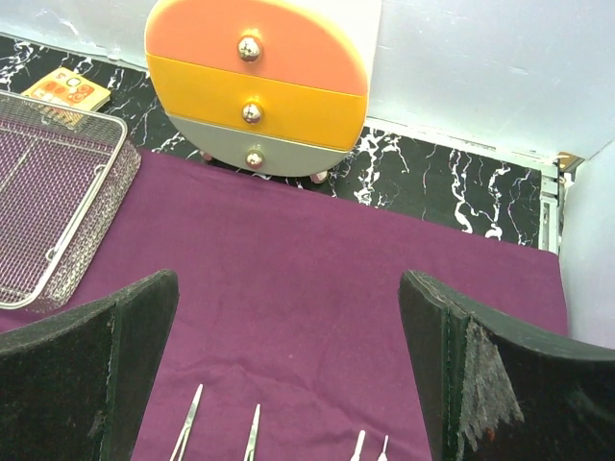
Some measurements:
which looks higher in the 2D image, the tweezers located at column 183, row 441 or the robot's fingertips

the robot's fingertips

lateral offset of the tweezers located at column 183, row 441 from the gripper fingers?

12.0 cm left

